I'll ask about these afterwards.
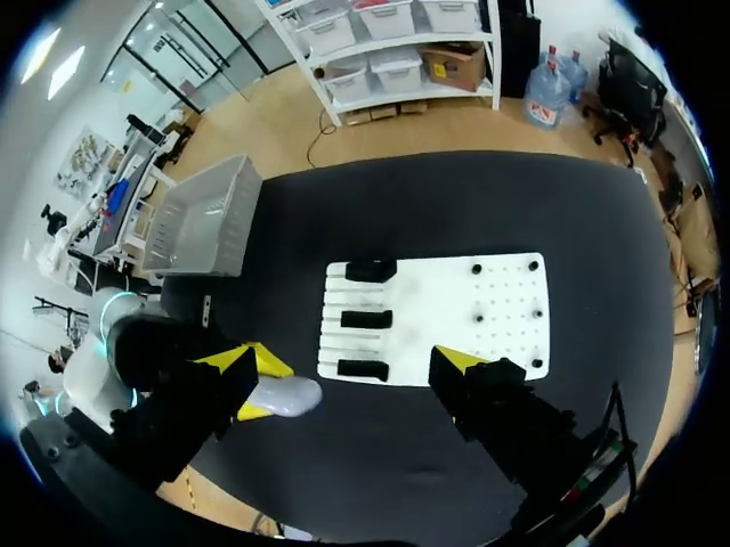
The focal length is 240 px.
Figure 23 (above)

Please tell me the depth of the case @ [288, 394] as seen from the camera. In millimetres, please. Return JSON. {"value_mm": 141}
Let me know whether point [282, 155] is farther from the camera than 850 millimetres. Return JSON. {"value": true}
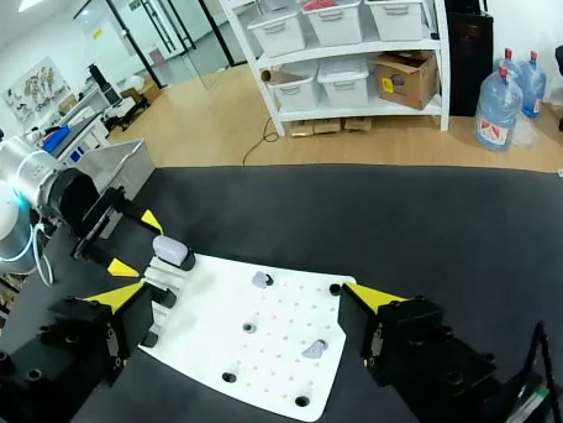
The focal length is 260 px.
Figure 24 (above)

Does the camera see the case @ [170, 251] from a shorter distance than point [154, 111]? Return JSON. {"value": true}
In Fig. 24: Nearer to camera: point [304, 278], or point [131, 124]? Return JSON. {"value": "point [304, 278]"}
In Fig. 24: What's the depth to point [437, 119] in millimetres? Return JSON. {"value_mm": 1431}
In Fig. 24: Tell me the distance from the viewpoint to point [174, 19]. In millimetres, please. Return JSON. {"value_mm": 2378}
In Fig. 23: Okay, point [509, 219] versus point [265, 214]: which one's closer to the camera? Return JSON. {"value": "point [509, 219]"}
